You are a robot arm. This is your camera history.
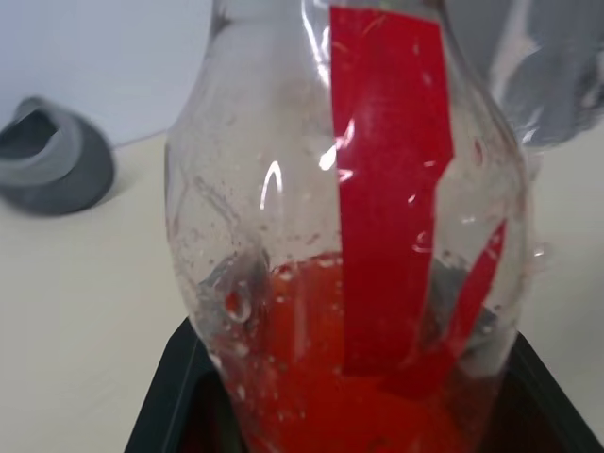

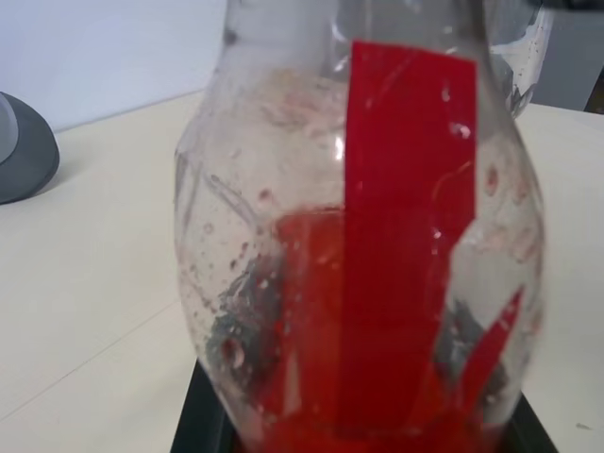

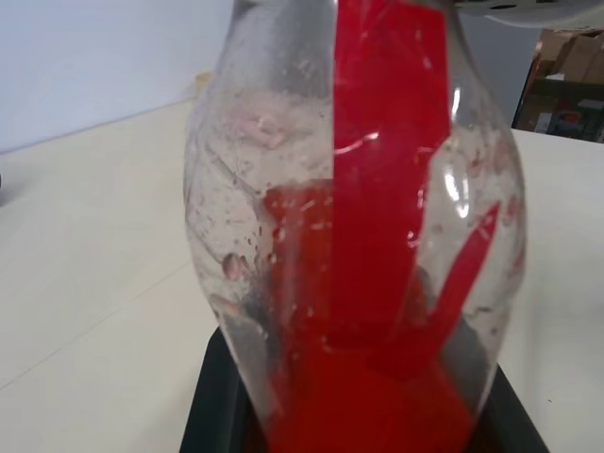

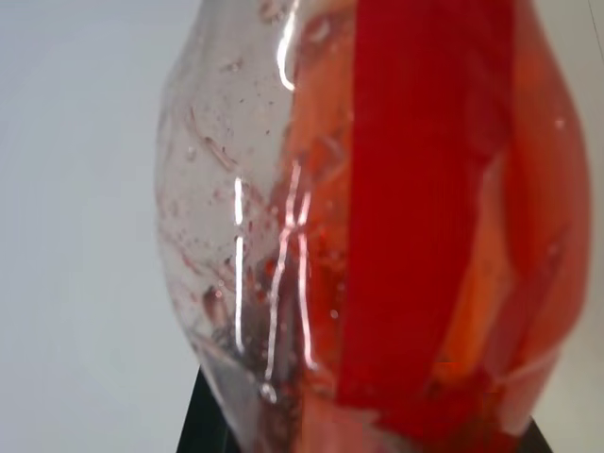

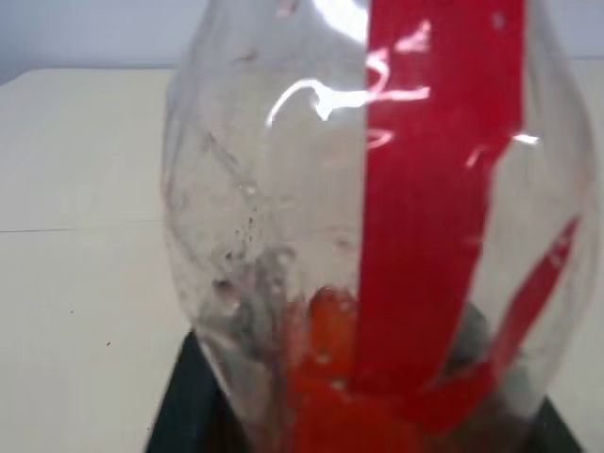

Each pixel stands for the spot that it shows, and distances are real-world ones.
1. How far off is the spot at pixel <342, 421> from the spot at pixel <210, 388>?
Close to 0.022 meters.
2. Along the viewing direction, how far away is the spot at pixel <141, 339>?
Close to 0.191 meters.
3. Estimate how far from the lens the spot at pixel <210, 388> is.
Roughly 0.059 meters.
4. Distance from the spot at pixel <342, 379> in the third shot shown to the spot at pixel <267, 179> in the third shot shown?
roughly 0.126 meters
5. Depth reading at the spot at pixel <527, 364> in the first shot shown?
Close to 0.068 meters.
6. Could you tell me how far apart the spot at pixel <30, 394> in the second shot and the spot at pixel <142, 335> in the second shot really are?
About 0.067 meters, straight-line.
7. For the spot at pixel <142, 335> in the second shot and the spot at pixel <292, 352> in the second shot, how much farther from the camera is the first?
0.171 meters behind.
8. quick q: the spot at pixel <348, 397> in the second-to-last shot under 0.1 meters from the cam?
Yes
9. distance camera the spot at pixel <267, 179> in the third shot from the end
Estimated at 0.173 meters.
